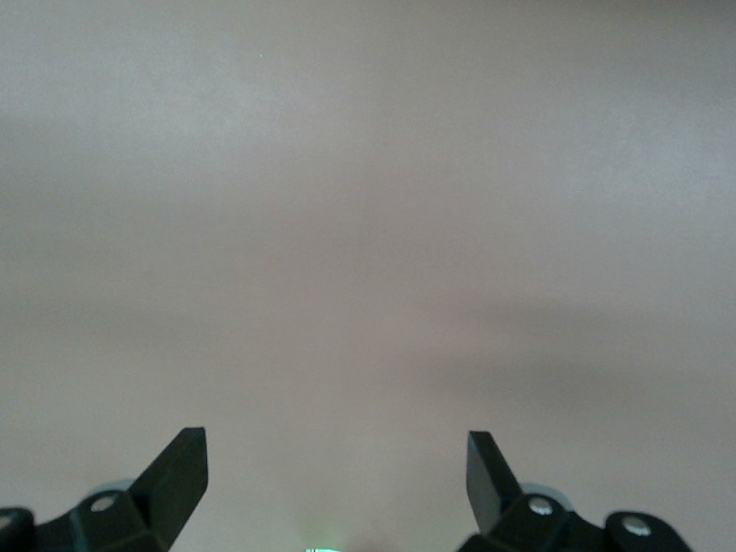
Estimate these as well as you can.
Q: In terms of distance to the camera, which is greater: point <106, 114> or point <511, 461>?
A: Point <511, 461>.
Q: camera to point <697, 89> distance pls
A rough figure will do.
A: About 52 cm.
Q: Point <259, 131> is how far from the camera? A rough figure will do.
A: About 54 cm.
Q: How far does the camera sit from point <450, 298>? A rough figure will do.
A: About 58 cm.
Q: How much is the distance from point <484, 385> to point <511, 461>? A rough figure will do.
A: About 12 cm.
